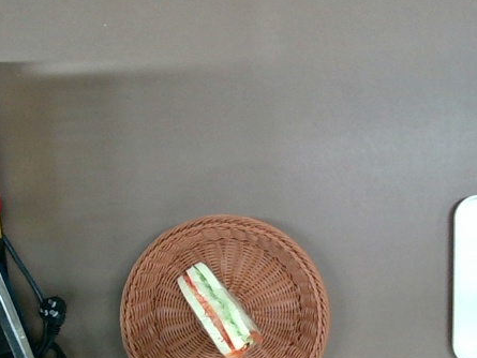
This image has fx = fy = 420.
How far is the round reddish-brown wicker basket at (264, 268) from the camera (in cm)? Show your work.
Real size ≈ 29.0 cm
Edges: (121, 316), (329, 316)
Apparent size = 329 - 121 = 208 px
Distance = focal length * real size / apparent size = 420 * 29.0 / 208 = 58.6 cm
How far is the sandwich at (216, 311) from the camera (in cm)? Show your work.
Real size ≈ 5.5 cm
Edges: (201, 323), (235, 298)
Apparent size = sqrt((235 - 201)^2 + (323 - 298)^2) = 42 px
Distance = focal length * real size / apparent size = 420 * 5.5 / 42 = 55.0 cm
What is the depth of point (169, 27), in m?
0.597
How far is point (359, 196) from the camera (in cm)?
62.8
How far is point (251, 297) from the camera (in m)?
0.625
